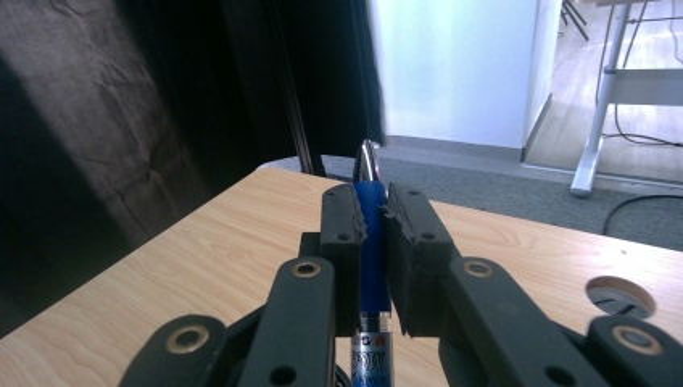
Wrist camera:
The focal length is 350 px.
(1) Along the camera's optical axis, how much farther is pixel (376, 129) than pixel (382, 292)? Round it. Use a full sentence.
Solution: With pixel (382, 292) set to zero depth, pixel (376, 129) sits at 193cm.
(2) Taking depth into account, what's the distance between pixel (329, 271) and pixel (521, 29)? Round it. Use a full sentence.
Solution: The segment joining pixel (329, 271) and pixel (521, 29) has a length of 165cm.
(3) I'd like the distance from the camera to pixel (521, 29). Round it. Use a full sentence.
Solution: Pixel (521, 29) is at a depth of 140cm.
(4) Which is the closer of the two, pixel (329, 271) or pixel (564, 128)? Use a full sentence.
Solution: Comparing pixel (329, 271) with pixel (564, 128), the nearer to the camera is pixel (329, 271).
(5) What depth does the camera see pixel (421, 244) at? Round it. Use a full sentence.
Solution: From where the picture was taken, pixel (421, 244) is about 7cm away.
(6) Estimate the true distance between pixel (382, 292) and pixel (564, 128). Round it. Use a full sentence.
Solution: Measured point to point, pixel (382, 292) and pixel (564, 128) are 216cm apart.
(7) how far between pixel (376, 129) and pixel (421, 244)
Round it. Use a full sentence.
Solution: Pixel (421, 244) lies at a distance from pixel (376, 129) of about 199cm.
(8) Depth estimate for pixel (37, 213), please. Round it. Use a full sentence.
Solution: From where the picture was taken, pixel (37, 213) is about 95cm away.
